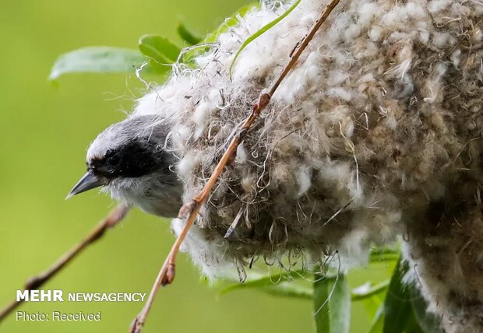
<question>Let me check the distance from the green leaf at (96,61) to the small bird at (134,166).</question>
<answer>1.8 inches</answer>
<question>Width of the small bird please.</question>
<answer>1.3 inches</answer>
